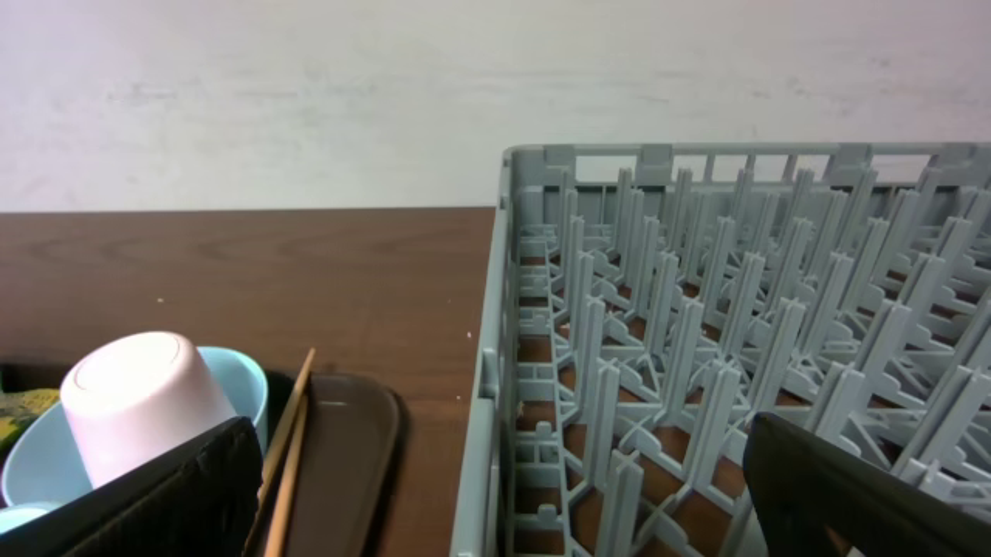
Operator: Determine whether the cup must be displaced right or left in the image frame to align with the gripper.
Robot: right
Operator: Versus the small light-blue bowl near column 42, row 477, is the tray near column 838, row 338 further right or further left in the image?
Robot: right
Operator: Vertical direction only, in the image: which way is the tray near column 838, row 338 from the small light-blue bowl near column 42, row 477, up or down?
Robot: up
